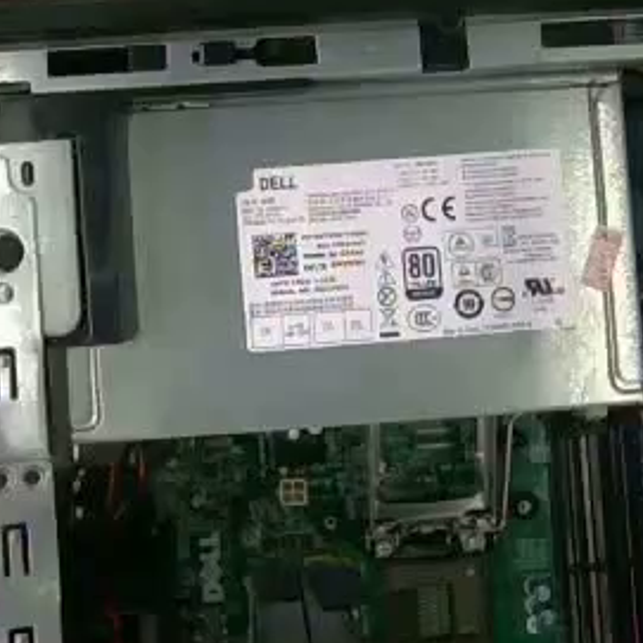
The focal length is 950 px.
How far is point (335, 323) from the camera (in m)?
0.219
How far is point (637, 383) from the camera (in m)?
0.220
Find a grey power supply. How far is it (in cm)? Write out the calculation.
Pixel: (366, 283)
Edge pixels: (136, 271), (595, 239)
Apparent size = √((595 − 136)² + (271 − 239)²) = 460 px
Actual size ≈ 10.8 cm
Distance = focal length × actual size / apparent size = 950 × 10.8 / 460 = 22.3 cm
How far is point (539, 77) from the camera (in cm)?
22.0
